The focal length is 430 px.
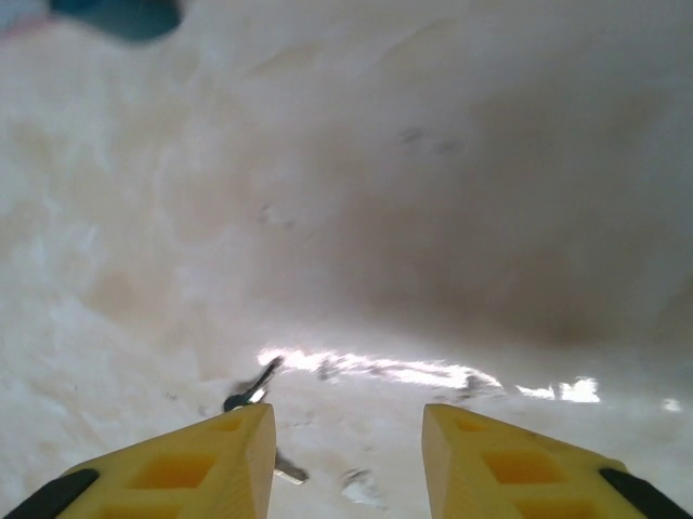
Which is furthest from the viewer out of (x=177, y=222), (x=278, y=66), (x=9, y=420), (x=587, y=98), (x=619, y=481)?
(x=9, y=420)

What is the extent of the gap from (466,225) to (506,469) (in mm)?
64

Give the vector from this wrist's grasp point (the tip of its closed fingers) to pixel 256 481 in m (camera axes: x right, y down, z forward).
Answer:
(-0.018, 0.006, -0.013)

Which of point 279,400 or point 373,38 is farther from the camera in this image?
point 279,400

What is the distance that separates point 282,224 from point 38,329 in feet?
0.42

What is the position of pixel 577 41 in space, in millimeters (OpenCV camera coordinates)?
(55, -53, 100)

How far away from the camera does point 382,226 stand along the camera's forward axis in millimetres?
124

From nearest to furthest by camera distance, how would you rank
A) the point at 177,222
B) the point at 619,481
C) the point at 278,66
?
the point at 619,481, the point at 278,66, the point at 177,222

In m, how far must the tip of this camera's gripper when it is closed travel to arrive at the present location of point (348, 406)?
0.05

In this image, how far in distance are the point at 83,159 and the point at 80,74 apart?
29 mm

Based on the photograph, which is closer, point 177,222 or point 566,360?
point 566,360

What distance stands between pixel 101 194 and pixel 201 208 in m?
0.04

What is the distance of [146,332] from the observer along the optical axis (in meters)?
0.16

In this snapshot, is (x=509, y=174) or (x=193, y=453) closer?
(x=193, y=453)

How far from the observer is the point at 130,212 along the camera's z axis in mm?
152

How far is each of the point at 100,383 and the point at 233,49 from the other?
142mm

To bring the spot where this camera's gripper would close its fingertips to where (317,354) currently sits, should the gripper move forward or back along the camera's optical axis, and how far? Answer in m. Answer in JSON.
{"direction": "forward", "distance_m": 0.046}

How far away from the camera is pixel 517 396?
121 millimetres

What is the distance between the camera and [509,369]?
12.0cm

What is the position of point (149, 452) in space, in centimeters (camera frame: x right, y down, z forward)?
(-3.3, 3.2, 7.1)

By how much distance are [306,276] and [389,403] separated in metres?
0.05

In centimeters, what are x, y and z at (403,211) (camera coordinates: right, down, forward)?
(1.6, -1.5, 12.1)

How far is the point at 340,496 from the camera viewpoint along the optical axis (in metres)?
0.15

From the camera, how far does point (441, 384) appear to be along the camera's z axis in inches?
5.02

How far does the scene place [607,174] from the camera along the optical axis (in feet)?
0.34

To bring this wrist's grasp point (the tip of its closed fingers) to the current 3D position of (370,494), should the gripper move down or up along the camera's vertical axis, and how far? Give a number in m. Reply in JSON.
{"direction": "down", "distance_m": 0.043}

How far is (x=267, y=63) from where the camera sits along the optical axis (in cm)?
12.5
